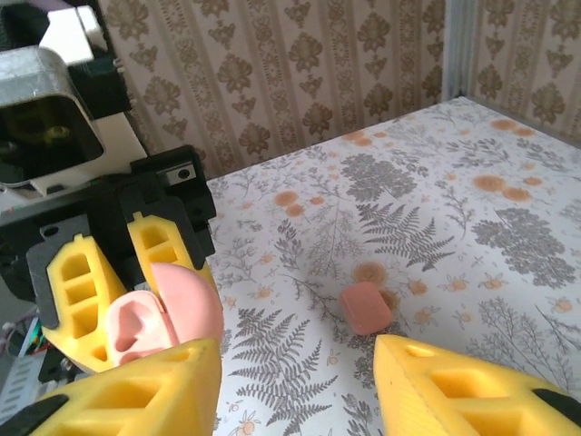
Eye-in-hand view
Operator: Distance of point [563, 84] from the lens? Report lengths in centimeters. Just the number.
Robot: 56.4
Operator: Report the depth value at point [308, 281]. Report lengths in centimeters. Just the number.
Robot: 44.0
Operator: Check which of point [519, 277] and point [115, 240] is farther from the camera.
Robot: point [519, 277]
Operator: Quick one: depth of point [201, 350]? Report lengths in centimeters. Just the number.
Robot: 8.2
